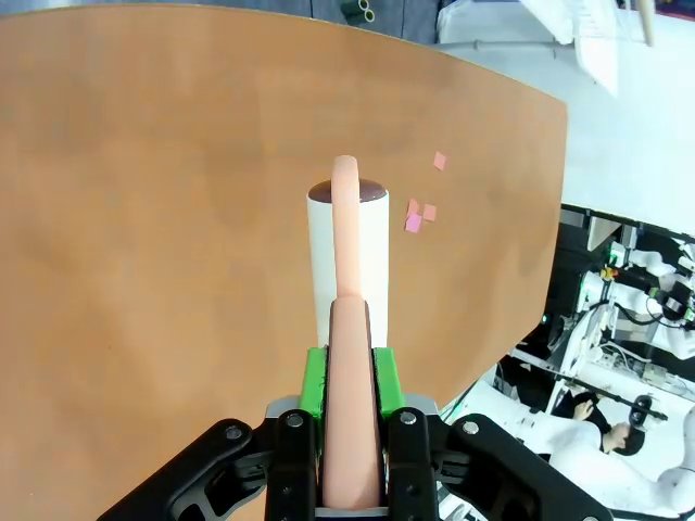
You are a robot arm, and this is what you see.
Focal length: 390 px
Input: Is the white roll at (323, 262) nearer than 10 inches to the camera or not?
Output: Yep
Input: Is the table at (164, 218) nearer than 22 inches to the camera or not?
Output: Yep
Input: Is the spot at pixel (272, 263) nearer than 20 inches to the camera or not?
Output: Yep
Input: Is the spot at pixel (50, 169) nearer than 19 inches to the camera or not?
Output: Yep
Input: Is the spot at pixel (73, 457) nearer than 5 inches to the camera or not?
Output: Nope
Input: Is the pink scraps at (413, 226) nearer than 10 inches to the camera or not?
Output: Nope
